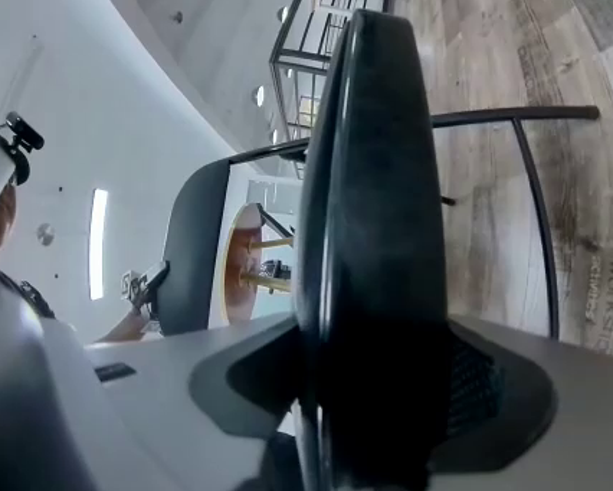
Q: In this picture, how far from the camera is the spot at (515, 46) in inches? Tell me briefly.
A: It's roughly 8.4 in from the lens.
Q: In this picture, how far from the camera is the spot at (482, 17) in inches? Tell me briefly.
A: It's roughly 11.1 in from the lens.
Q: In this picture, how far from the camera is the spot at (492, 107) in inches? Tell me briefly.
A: It's roughly 13.2 in from the lens.
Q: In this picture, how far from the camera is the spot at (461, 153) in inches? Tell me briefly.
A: It's roughly 19.3 in from the lens.
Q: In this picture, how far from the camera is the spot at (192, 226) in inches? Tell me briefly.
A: It's roughly 19.3 in from the lens.
